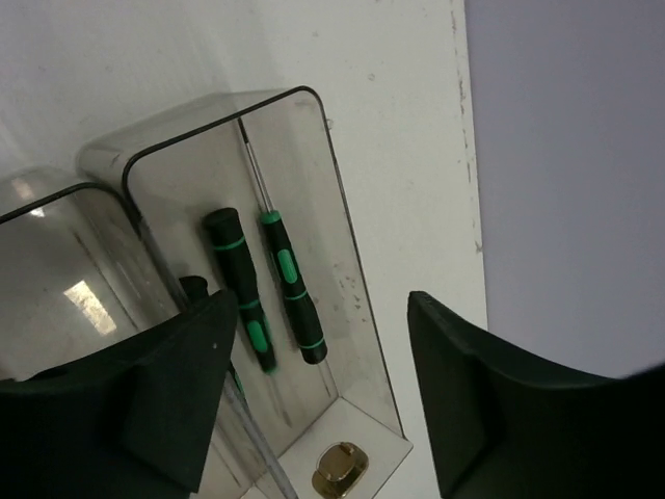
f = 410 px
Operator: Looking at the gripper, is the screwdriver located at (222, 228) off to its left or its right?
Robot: left
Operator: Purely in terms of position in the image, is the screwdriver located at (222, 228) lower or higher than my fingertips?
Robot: higher
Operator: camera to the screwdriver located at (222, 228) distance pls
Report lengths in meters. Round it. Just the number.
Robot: 0.18
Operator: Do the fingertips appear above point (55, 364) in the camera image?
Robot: yes
